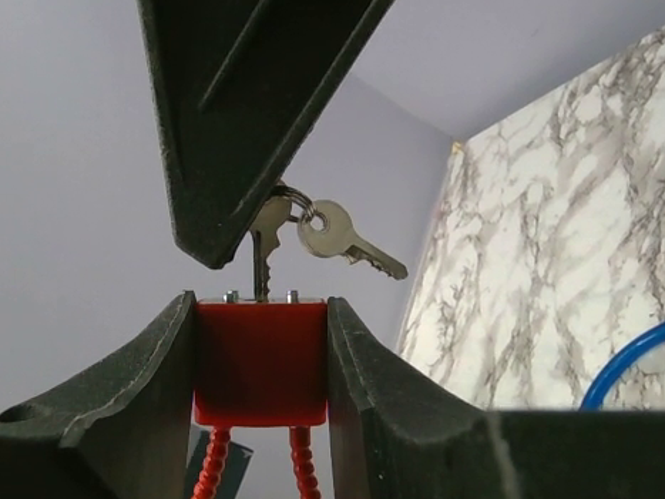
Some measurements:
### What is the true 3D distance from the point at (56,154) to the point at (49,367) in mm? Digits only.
258

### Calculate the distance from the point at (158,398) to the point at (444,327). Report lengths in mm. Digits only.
695

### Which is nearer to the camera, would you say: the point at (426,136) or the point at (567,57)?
point at (567,57)

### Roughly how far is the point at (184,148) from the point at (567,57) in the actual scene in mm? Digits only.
791

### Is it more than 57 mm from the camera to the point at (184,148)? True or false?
true

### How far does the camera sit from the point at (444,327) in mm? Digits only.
758

